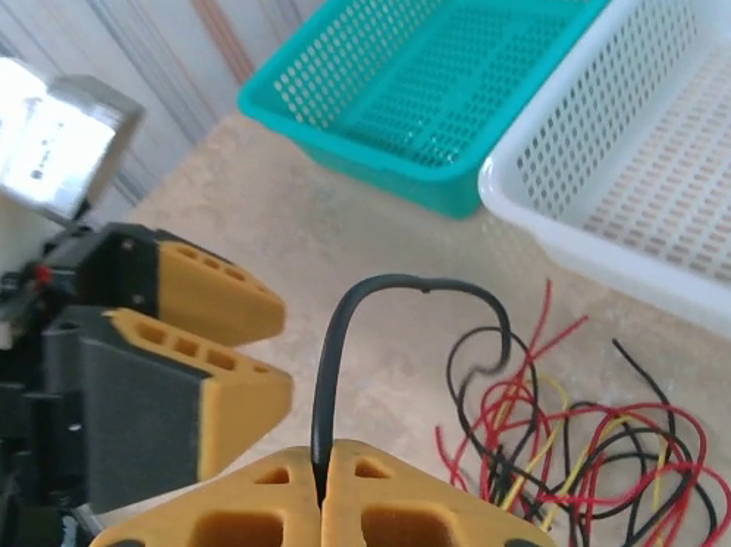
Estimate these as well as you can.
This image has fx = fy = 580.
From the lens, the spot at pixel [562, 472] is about 385 mm away.
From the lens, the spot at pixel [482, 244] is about 498 mm away.
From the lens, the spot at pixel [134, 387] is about 161 mm away.
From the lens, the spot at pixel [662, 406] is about 388 mm away.
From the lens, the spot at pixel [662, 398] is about 391 mm away.
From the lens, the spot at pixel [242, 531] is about 73 mm away.
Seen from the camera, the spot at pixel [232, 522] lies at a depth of 73 mm.
